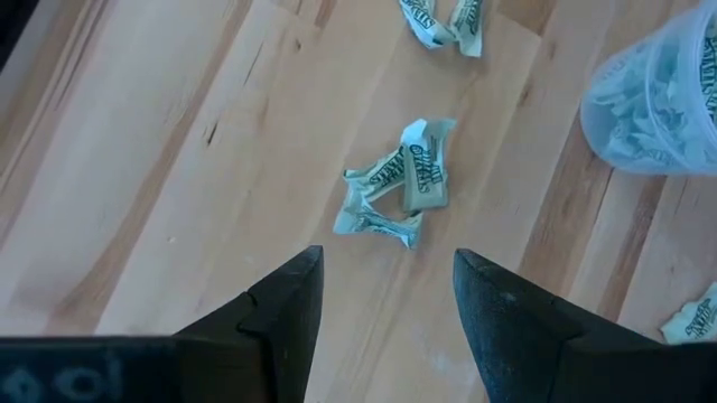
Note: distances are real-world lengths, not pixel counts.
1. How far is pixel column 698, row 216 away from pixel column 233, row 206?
13.2 inches
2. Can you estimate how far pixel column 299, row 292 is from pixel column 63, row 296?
7.3 inches
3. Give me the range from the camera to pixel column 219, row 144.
8.2 inches
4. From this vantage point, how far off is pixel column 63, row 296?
7.6 inches
